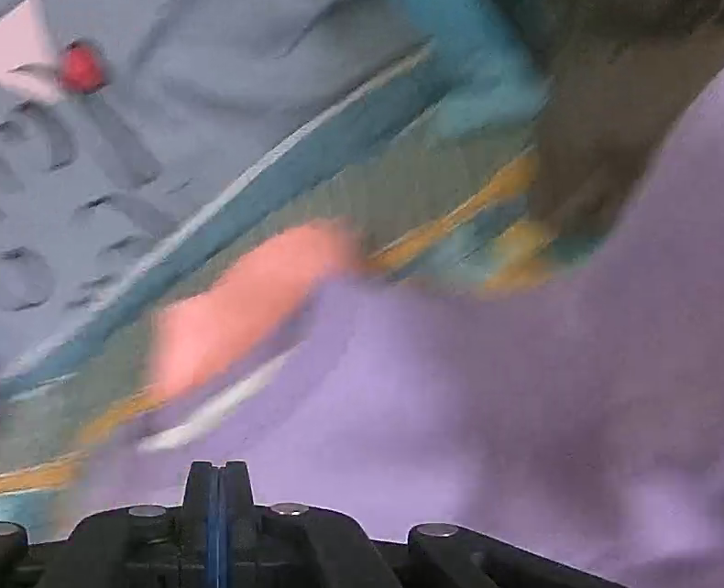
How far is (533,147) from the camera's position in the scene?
0.405 meters

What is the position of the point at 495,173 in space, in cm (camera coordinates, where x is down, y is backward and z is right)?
(-7.8, -43.5, 8.8)

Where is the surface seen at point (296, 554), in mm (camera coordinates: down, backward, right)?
(37, -92, -8)

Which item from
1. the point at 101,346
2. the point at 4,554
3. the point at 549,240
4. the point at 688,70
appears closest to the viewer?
the point at 4,554

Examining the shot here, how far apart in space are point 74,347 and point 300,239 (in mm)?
265

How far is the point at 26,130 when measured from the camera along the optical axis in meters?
0.574

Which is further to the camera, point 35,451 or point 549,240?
point 35,451

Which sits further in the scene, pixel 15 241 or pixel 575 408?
pixel 15 241

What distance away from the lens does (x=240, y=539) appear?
0.306 ft

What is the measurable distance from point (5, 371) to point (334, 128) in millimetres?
371

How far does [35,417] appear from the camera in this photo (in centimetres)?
49.3

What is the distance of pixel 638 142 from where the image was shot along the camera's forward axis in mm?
291

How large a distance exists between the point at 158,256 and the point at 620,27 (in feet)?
1.362

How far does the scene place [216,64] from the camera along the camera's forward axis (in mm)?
550

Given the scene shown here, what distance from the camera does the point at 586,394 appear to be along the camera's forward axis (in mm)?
242

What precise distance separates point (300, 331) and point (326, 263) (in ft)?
0.200

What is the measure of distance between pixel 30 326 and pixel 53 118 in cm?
20.4

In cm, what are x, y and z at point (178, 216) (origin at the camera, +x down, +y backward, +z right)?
(-7.1, -60.0, -16.5)

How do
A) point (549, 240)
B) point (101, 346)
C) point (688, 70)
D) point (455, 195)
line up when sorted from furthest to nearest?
point (101, 346) > point (455, 195) > point (549, 240) > point (688, 70)

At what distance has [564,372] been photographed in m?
0.251

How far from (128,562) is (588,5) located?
401mm

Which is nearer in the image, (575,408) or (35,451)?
(575,408)

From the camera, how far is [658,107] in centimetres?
29.0
